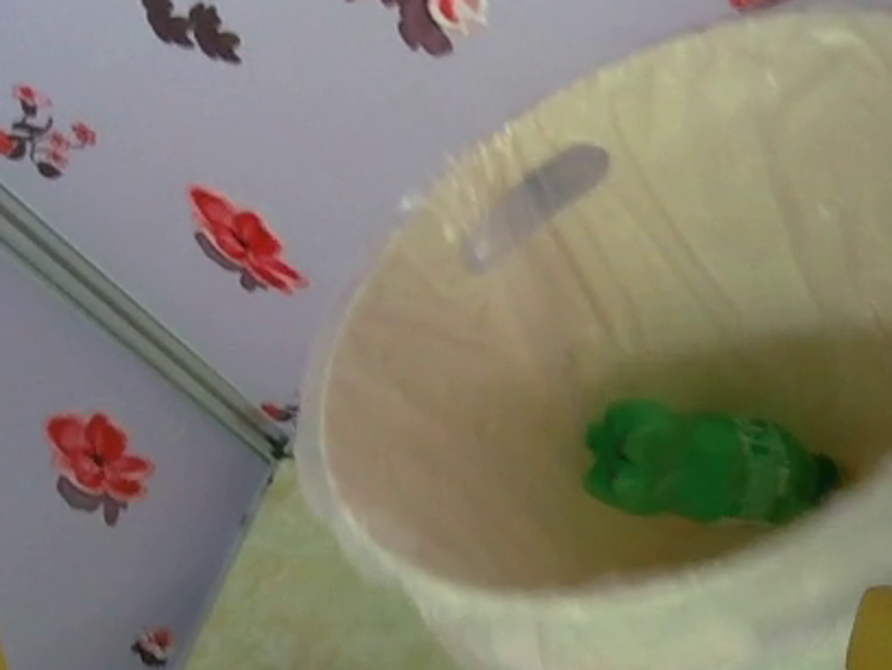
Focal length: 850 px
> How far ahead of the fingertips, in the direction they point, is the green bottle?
Approximately 0.284 m
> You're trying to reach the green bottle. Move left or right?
Right
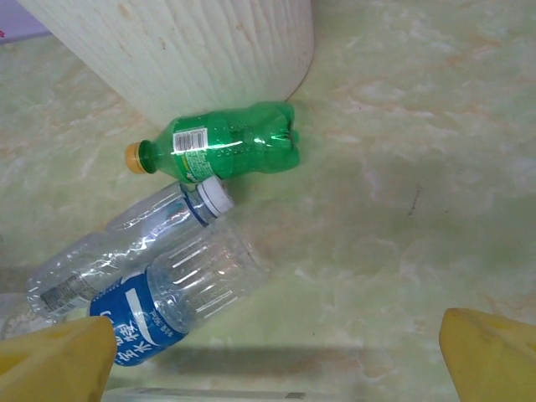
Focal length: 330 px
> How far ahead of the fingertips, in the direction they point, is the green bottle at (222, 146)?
Approximately 0.191 m
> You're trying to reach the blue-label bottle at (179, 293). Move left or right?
Left
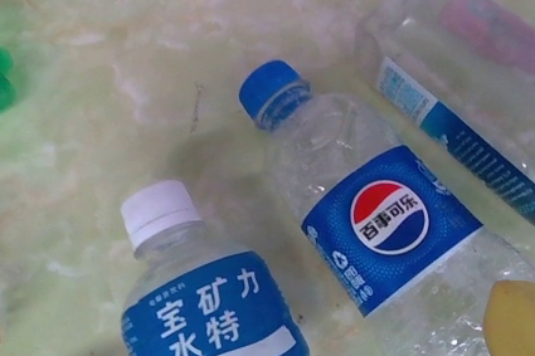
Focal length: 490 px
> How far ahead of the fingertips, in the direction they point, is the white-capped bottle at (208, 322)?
Approximately 0.053 m
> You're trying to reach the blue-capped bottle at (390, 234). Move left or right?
Right
